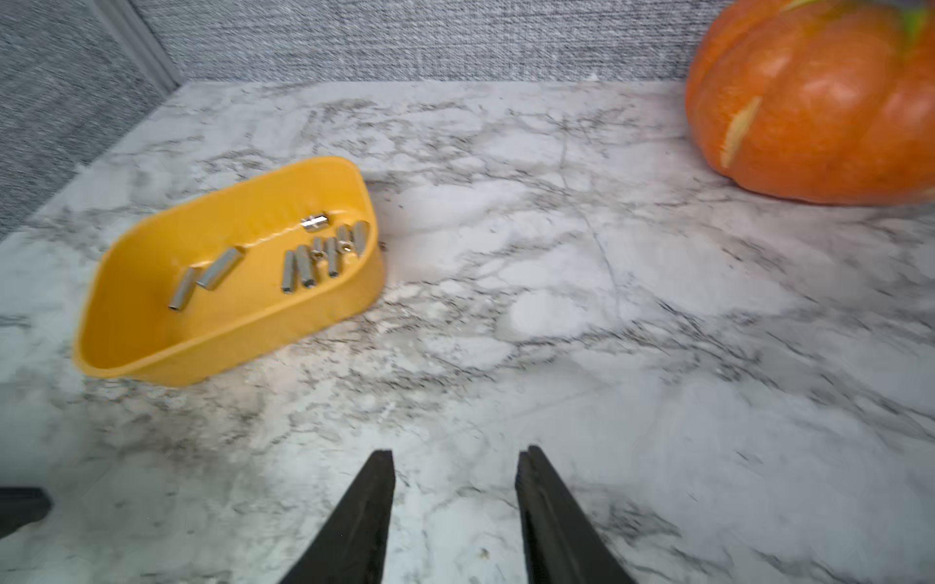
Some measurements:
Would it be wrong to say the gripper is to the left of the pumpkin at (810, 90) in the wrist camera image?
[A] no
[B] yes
[A]
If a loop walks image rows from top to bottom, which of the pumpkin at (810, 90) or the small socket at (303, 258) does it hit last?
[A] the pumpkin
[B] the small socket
[B]
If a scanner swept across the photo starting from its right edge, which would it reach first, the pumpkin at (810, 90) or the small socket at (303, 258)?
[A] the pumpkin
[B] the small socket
[A]
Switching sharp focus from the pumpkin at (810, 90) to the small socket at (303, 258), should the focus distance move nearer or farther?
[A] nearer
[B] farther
[B]
